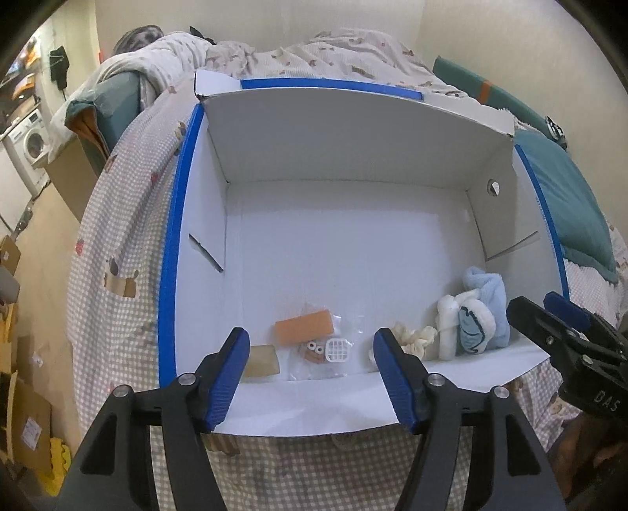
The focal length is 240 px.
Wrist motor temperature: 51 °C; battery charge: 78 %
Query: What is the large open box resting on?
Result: The box is resting on a bed with patterned, checked bedding.
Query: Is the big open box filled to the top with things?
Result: No, most of the box is empty.
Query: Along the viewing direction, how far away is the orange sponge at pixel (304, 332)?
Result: Approx. 21.0 cm
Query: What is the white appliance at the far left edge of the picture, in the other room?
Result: A front-loading washing machine.
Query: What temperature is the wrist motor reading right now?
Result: The wrist motor is reading 51 °C.
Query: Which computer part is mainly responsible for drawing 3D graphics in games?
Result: The graphics card (GPU).
